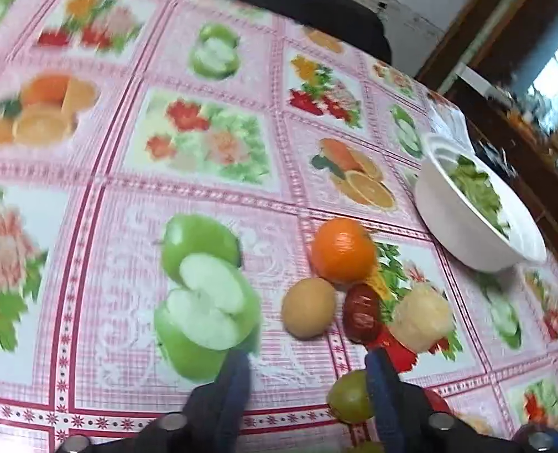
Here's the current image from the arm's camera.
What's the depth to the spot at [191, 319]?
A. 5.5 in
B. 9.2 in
A
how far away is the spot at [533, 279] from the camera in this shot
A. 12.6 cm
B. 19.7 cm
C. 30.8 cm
C
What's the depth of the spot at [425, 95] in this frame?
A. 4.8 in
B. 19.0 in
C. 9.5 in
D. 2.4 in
B
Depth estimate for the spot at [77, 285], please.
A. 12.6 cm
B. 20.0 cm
A
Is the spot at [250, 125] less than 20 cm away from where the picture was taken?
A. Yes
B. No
B
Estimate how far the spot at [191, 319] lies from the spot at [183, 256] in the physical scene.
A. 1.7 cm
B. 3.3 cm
B
